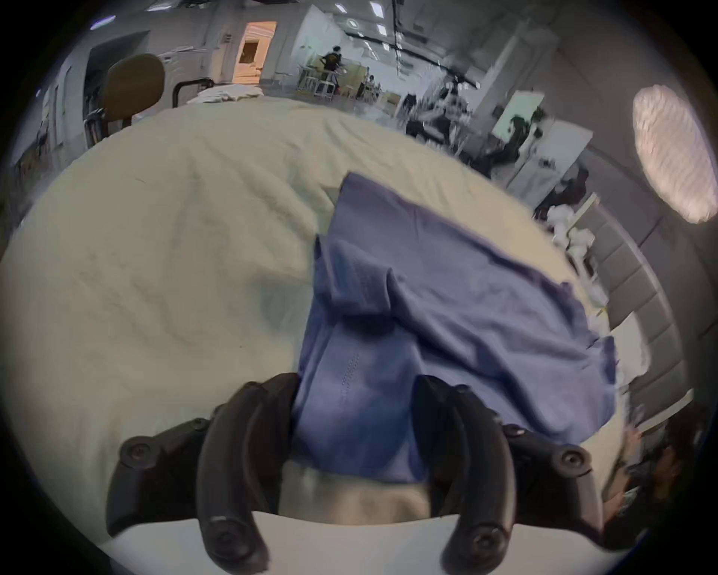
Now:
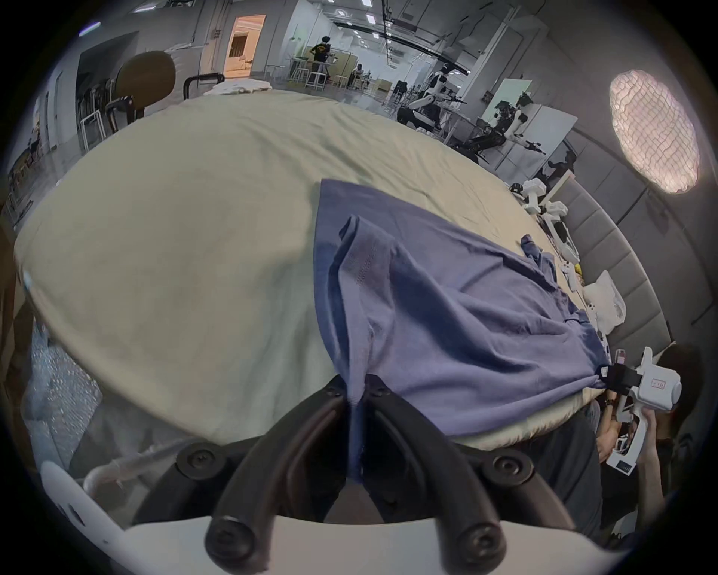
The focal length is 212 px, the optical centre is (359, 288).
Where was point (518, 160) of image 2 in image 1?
[530, 177]
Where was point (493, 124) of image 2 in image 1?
[505, 139]
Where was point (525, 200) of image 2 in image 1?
[551, 230]
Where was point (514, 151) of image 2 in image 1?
[526, 168]
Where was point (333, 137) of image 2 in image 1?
[306, 163]
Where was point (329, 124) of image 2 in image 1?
[309, 140]
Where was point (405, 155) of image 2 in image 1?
[420, 188]
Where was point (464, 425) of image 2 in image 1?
out of view
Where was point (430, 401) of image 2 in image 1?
out of view
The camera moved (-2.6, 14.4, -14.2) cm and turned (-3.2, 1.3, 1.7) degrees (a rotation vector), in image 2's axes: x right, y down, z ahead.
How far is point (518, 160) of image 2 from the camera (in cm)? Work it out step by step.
In image 1: (530, 177)
Lens distortion: too large to triangulate
Depth ≈ 221.7 cm
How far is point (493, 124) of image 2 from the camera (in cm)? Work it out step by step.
In image 1: (505, 139)
Lens distortion: too large to triangulate
Depth ≈ 191.2 cm
